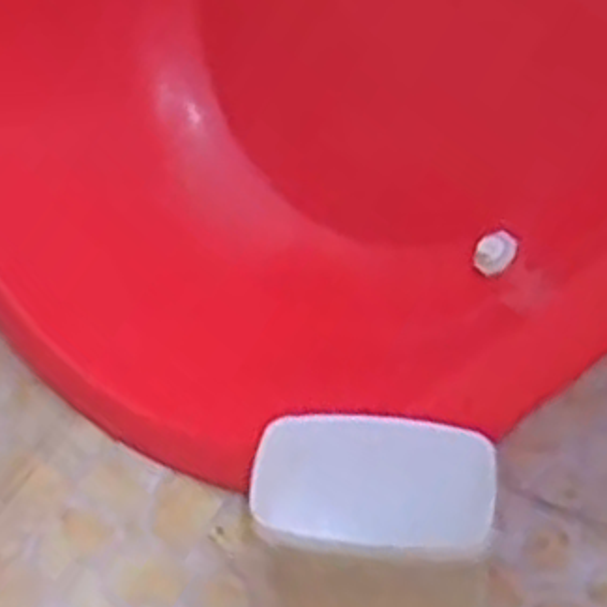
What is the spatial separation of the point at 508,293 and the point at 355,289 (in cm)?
13.0

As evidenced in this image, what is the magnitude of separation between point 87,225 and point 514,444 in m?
0.39

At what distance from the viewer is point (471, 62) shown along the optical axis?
1.04 meters

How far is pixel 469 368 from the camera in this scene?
3.374 ft

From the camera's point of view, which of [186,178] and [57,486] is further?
[186,178]

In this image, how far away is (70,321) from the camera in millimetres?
980

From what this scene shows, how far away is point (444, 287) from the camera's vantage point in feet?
3.42

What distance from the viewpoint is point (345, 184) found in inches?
47.78

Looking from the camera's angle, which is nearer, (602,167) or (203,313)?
(203,313)

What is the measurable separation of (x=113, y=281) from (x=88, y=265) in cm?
2.4

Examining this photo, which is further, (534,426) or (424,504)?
(534,426)

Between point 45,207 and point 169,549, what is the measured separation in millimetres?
302

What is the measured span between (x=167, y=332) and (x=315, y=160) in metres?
0.28

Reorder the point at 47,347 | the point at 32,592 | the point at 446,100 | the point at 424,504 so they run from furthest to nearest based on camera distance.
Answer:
the point at 446,100
the point at 47,347
the point at 32,592
the point at 424,504

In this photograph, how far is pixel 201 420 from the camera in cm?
96.8

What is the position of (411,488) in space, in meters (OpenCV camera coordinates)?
(0.066, 0.113, 0.749)

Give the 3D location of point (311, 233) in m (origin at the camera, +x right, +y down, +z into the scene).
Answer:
(0.007, -0.061, 1.070)

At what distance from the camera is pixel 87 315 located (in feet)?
3.24

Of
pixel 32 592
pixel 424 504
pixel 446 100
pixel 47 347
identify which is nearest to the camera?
pixel 424 504

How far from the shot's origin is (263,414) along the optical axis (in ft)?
3.19

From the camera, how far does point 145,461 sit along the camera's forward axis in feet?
3.13

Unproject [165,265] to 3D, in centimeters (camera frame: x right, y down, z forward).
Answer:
(-11.6, -3.2, 103.8)
